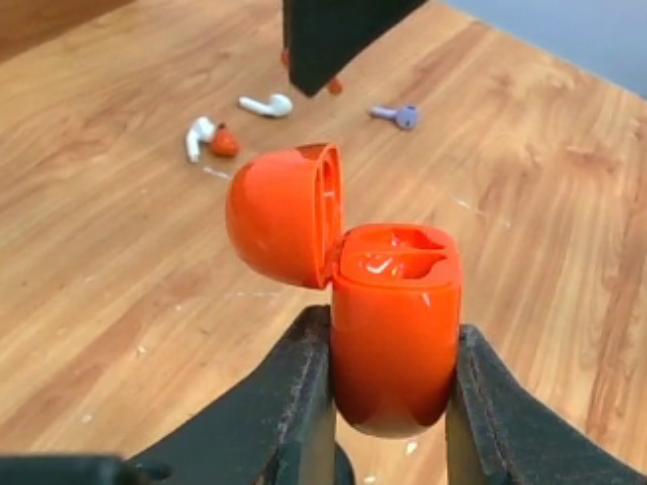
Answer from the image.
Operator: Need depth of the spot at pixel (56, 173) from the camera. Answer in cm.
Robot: 40.0
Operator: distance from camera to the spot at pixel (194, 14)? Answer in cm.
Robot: 56.7
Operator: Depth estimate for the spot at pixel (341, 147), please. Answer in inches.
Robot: 19.1
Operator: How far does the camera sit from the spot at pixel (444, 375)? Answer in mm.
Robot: 116
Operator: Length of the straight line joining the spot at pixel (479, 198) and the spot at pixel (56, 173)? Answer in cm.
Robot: 24.6
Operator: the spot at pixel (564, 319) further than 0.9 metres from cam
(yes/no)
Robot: No
